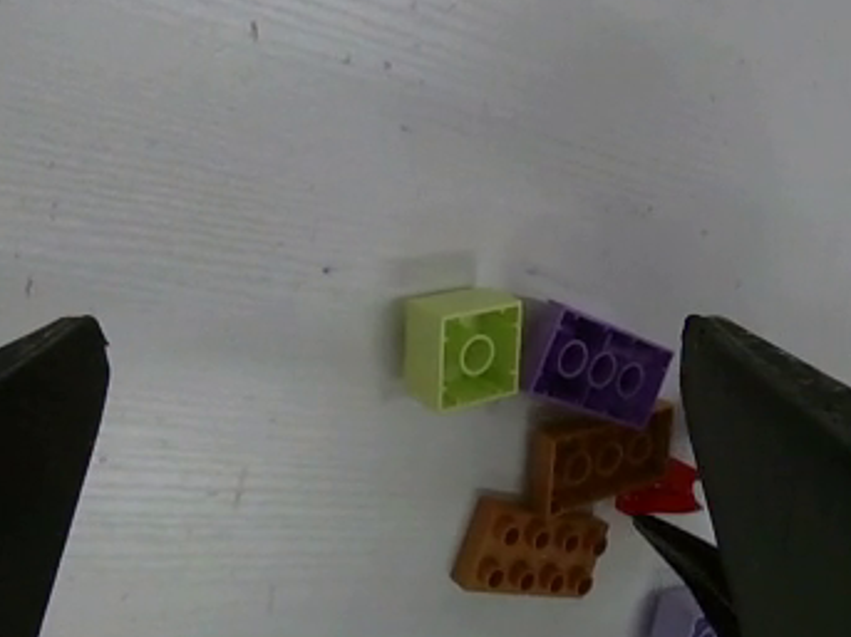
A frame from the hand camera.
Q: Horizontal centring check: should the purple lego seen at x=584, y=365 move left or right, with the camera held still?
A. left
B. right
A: A
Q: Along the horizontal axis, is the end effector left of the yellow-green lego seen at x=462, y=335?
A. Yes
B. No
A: A
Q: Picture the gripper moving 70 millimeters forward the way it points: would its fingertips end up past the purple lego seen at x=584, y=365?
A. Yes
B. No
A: B
